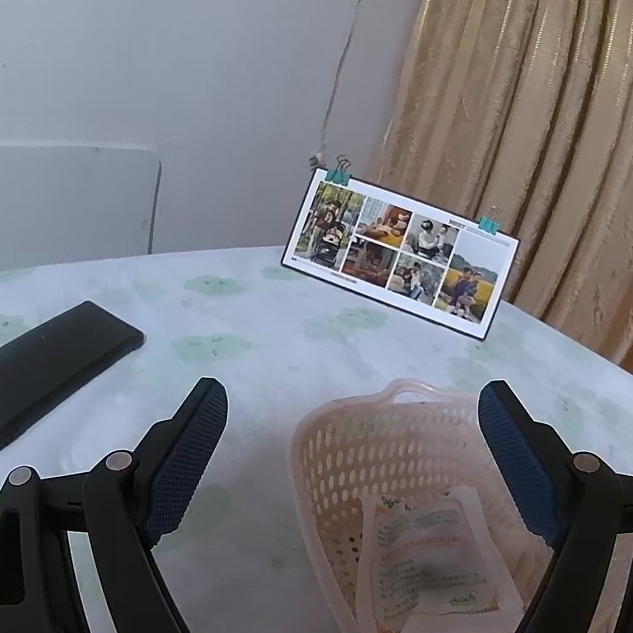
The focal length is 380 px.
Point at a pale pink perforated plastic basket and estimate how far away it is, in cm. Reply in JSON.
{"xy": [350, 454], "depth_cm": 19.0}
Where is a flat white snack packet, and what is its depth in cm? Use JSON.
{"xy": [429, 561], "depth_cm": 14.8}
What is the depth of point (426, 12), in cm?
101.6
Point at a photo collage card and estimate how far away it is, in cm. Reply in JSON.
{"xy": [399, 257], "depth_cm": 49.3}
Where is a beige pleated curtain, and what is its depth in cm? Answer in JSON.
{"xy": [628, 171], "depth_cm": 69.3}
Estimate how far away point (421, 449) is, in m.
0.207
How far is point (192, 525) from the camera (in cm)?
15.5
